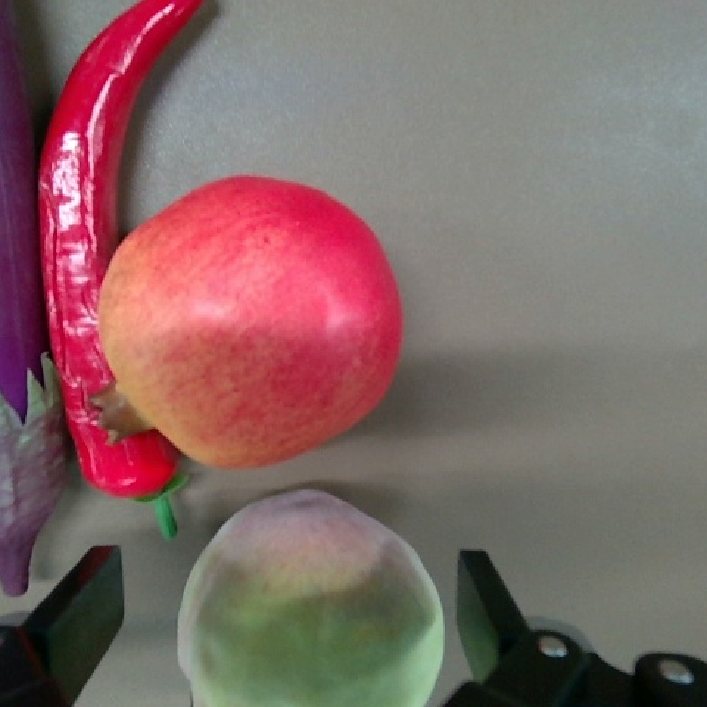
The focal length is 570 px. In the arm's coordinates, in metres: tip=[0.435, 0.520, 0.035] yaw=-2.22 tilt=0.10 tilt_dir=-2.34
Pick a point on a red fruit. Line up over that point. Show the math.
Red fruit: pixel (251, 302)
Where the gripper would land: (294, 563)
Gap right in the picture ~ -0.009 m
Gap up in the picture ~ 0.076 m
Picture right, in the arm's axes = (cos(yaw), sin(yaw)) = (cos(-2.22), sin(-2.22)) = (-0.605, -0.797)
Picture up, in the arm's axes = (-sin(yaw), cos(yaw)) = (0.797, -0.605)
Move = gap right * picture right + gap up * picture up = -0.009 * (-0.605, -0.797) + 0.076 * (0.797, -0.605) = (0.066, -0.039) m
Goal = tip + move = (0.435, 0.520) + (0.066, -0.039) = (0.501, 0.481) m
Length of the move = sqrt(0.066**2 + (-0.039)**2) = 0.077 m
Lined up to begin with (within 0.02 m)? 0.077 >= 0.02, so no
